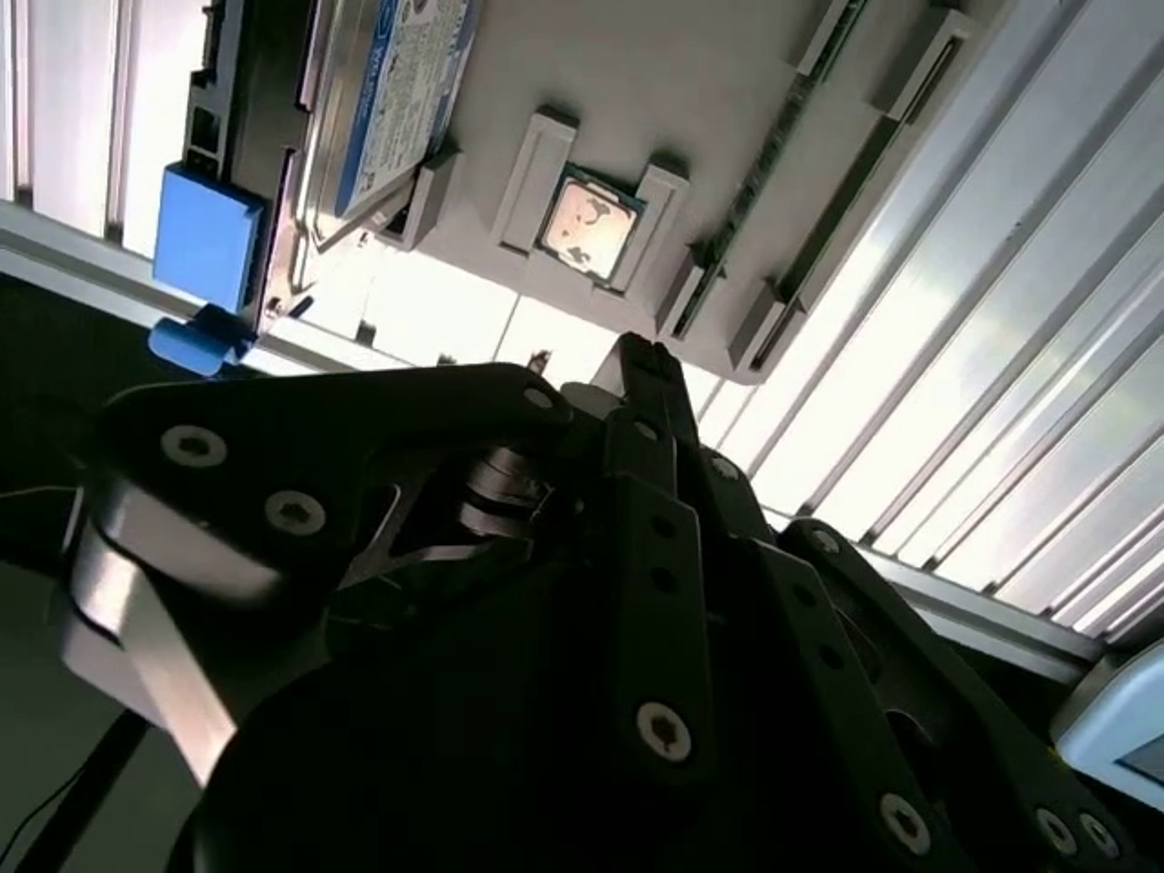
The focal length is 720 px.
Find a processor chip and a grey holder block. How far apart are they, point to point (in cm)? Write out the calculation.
Processor chip: at (592, 219), depth ≈ 28.9 cm
Grey holder block: at (542, 155), depth ≈ 27.8 cm
Gap across the image ≈ 2.9 cm
Depth gap = 28.9 - 27.8 = 1.1 cm
Total distance = sqrt(gap across the image^2 + depth gap^2) = sqrt(2.9^2 + 1.1^2) = 3.1 cm
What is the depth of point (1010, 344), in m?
0.321
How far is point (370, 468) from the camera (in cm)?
8.7
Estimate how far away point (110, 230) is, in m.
0.323
